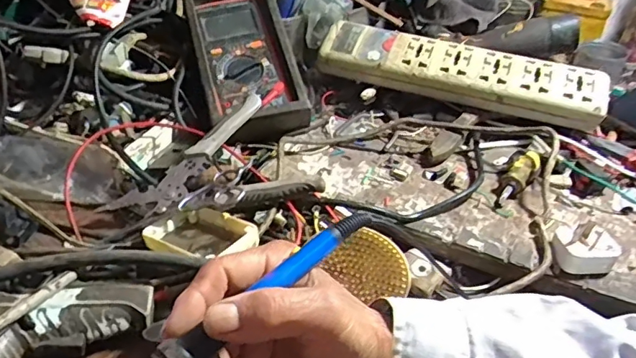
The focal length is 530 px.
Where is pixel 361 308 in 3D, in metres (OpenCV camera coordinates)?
(0.025, 0.073, 0.298)

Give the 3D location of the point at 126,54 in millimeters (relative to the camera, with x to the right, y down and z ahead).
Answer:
(-221, -144, 606)

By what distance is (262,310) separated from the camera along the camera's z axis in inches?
9.92

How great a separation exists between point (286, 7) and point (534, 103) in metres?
0.35

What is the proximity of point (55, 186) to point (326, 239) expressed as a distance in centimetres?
33.9

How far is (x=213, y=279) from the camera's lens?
11.02 inches

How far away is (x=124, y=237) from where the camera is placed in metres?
0.46

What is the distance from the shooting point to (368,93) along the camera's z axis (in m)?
0.64

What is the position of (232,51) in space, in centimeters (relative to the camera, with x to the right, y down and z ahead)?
(-10.0, -14.9, 61.5)

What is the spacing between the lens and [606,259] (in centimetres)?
44.4

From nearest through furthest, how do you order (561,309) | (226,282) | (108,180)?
1. (226,282)
2. (561,309)
3. (108,180)

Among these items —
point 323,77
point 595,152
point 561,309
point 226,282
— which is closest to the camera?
point 226,282

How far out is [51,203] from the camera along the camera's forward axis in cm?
50.7

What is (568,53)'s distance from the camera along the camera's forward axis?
2.472ft

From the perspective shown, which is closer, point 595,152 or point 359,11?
point 595,152

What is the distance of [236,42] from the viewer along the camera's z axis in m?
0.62

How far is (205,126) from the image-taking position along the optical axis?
1.907ft

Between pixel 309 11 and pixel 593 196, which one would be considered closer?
pixel 593 196

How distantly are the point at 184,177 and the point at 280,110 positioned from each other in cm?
13.7

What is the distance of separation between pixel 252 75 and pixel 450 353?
402 millimetres

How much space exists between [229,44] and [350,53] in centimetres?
14.9

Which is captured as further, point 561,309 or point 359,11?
point 359,11

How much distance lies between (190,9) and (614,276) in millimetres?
528
